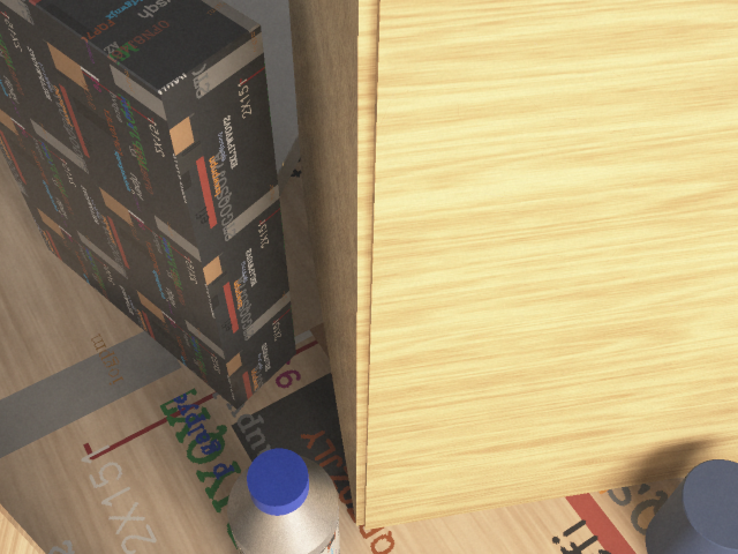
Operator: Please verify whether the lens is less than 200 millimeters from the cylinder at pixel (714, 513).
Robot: No.
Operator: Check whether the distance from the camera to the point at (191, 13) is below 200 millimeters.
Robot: No.
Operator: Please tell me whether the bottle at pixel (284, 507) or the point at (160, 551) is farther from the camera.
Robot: The point at (160, 551).
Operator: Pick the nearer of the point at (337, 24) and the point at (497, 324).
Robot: The point at (337, 24).
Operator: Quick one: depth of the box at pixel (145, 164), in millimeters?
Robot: 428 millimeters.
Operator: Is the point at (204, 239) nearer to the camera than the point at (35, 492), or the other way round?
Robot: The point at (204, 239).
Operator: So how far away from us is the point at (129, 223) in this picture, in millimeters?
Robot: 502 millimeters.
